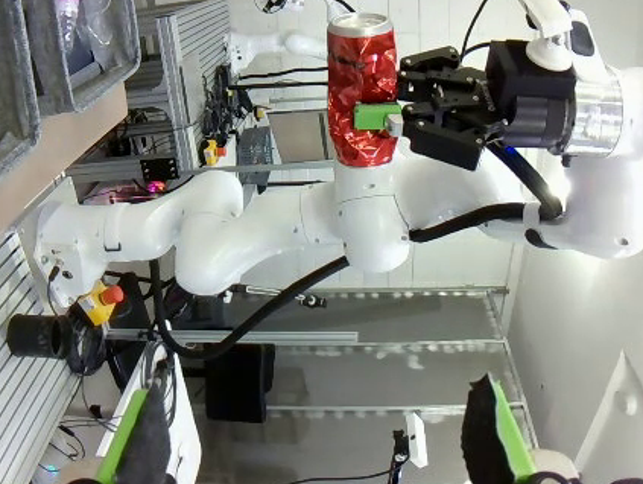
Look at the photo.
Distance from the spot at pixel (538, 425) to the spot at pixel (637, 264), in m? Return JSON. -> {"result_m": 1.50}
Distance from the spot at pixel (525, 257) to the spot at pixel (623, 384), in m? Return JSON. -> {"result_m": 1.56}
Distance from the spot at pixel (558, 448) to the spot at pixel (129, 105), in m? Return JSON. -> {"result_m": 2.91}
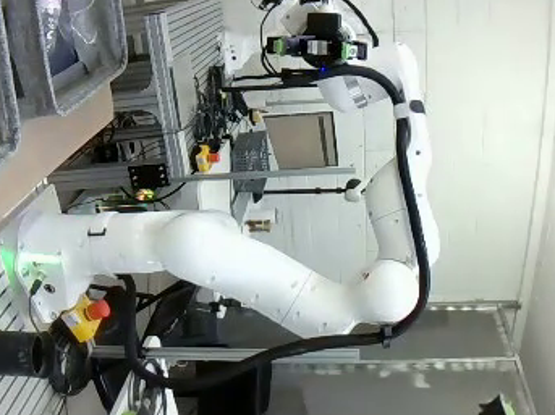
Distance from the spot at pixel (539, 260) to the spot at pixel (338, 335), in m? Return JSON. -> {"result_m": 3.08}
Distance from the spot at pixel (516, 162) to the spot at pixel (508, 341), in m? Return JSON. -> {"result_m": 1.28}
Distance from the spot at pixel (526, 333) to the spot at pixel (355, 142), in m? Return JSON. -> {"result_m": 1.78}
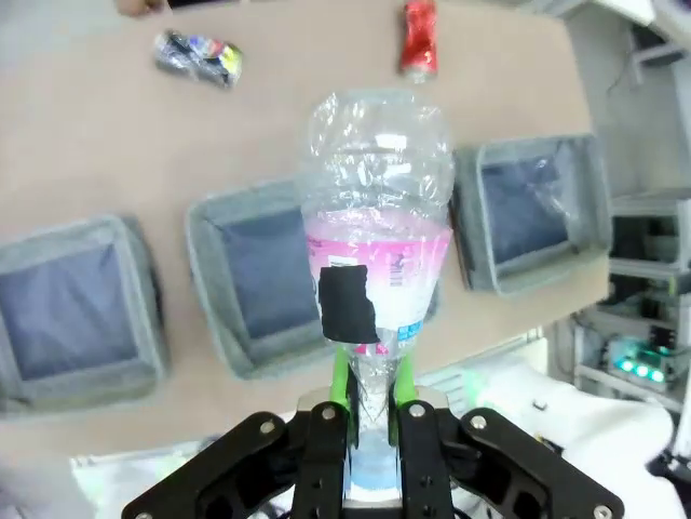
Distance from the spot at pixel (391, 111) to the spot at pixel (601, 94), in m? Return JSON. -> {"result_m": 2.50}
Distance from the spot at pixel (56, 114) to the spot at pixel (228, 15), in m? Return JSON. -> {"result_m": 0.27}
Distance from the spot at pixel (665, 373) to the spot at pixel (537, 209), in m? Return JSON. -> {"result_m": 1.86}
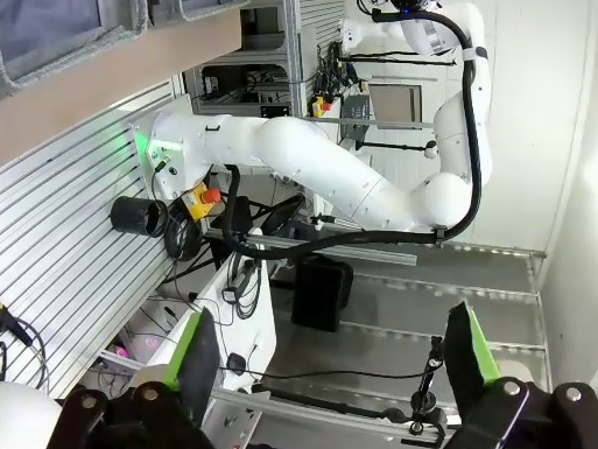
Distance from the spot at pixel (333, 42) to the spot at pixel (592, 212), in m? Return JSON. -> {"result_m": 2.13}
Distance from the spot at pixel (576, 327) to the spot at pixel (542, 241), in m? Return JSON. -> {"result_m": 1.08}
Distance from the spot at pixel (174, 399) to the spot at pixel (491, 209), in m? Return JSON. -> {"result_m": 3.80}
